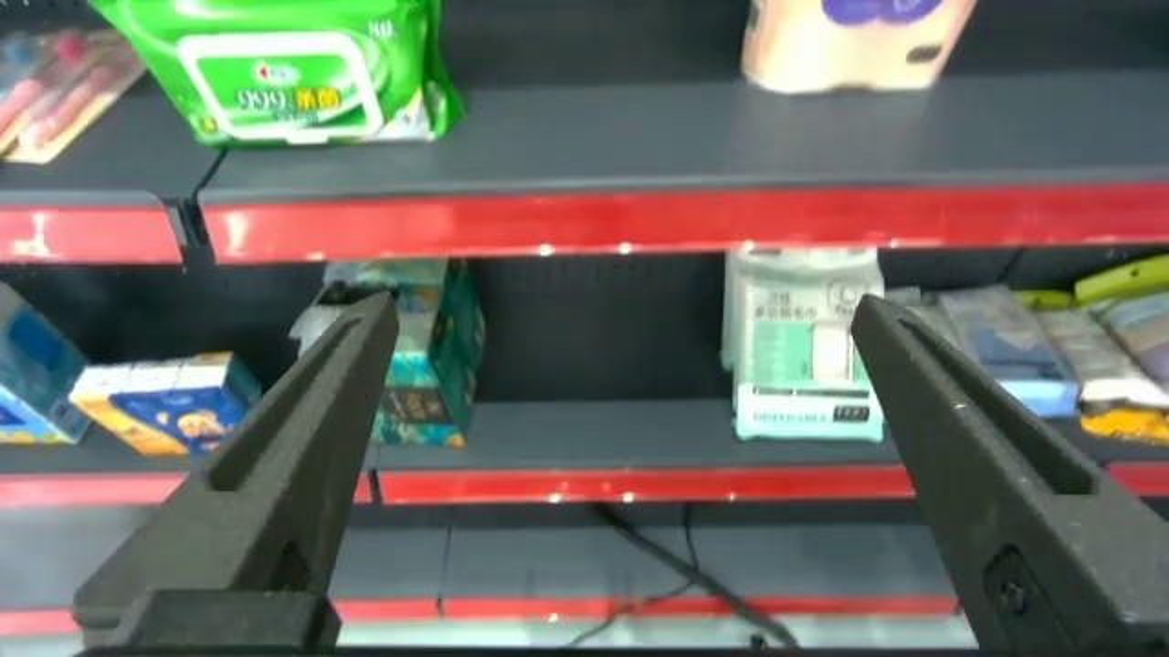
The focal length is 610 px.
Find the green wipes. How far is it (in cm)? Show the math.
Location: (274, 73)
Endpoints: (154, 73), (446, 73)
Apparent span = 446 - 154 = 292 px
Real span ≈ 19.8 cm
Depth = focal length × real span / apparent span = 610 × 19.8 / 292 = 41.4 cm
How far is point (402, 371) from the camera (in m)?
0.64
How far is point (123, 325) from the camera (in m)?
0.87
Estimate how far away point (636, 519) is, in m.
1.06
